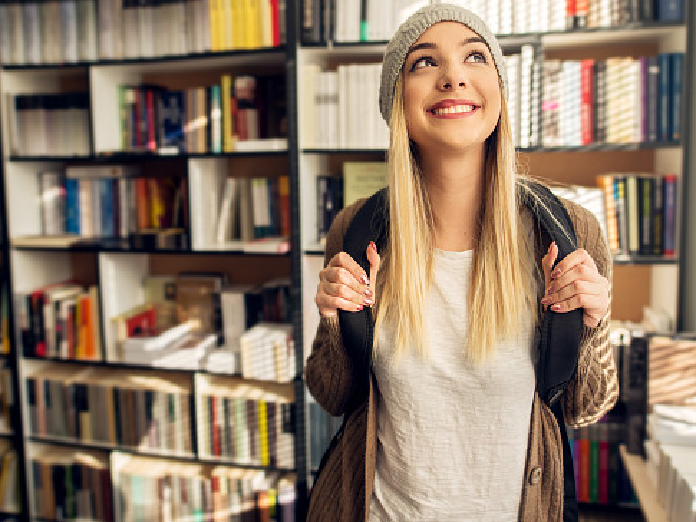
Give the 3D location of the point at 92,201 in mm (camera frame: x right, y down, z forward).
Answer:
(-1086, -254, 2303)

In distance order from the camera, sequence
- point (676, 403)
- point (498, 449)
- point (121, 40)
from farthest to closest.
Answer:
point (121, 40) → point (676, 403) → point (498, 449)

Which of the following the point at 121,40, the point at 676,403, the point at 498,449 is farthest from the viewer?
the point at 121,40

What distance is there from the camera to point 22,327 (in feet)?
7.75

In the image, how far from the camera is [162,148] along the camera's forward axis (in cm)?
215

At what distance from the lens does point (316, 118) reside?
203 cm

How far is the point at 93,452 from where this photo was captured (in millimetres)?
2478

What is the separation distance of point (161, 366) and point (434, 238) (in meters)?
1.51

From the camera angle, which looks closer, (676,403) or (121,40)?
(676,403)

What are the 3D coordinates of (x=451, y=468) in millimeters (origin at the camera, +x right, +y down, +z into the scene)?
(186, 378, 1075)

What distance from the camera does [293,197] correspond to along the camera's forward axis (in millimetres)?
2027

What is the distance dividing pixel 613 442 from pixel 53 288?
2288 millimetres

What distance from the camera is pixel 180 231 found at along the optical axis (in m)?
2.22

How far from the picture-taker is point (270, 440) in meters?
2.22

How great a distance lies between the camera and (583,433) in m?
2.04

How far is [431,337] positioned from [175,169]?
5.68ft

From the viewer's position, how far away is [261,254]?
86.6 inches

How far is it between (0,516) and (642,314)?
9.55 feet

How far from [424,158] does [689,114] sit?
1.25m

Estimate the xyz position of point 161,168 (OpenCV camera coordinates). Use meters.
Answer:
(-0.84, -0.42, 2.45)

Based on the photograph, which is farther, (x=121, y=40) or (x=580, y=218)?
(x=121, y=40)

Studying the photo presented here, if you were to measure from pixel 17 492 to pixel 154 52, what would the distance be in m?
2.04

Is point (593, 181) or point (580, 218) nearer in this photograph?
point (580, 218)
